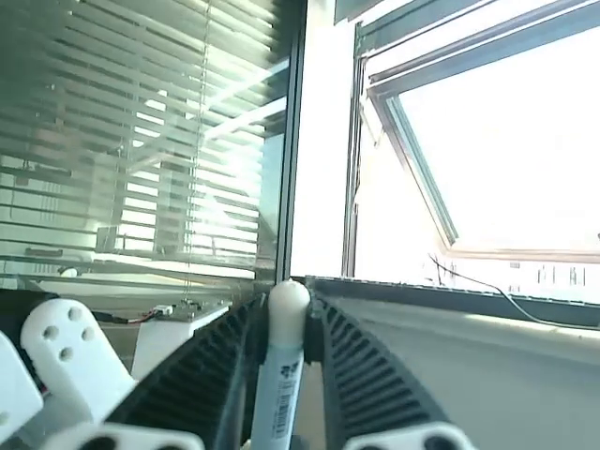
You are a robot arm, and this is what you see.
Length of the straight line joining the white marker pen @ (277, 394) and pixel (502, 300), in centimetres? 38.8 centimetres
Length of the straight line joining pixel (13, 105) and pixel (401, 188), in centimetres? 81.1 centimetres
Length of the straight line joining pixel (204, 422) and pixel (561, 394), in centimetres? 45.7 centimetres
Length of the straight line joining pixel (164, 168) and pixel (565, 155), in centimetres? 72.8 centimetres
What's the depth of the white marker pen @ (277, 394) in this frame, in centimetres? 13.2 centimetres
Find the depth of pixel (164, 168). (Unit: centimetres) 78.3 centimetres
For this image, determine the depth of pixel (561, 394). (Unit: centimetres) 42.3 centimetres
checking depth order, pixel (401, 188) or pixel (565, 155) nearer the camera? pixel (565, 155)
